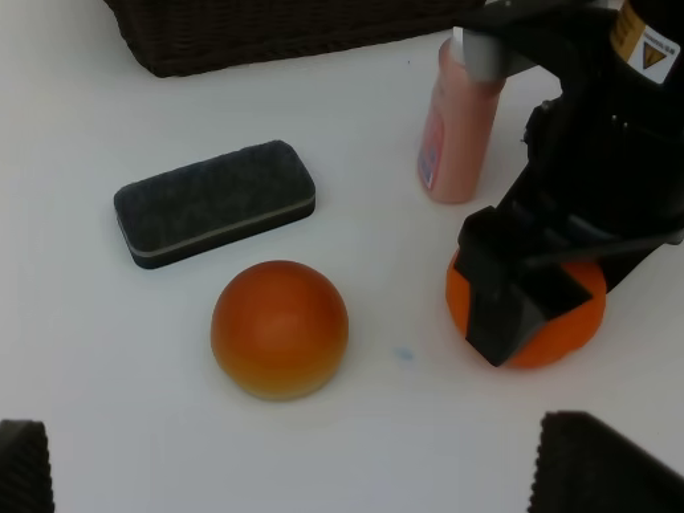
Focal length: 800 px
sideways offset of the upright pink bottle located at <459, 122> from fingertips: 9.8 centimeters right
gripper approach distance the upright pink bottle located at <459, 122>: 31.5 centimeters
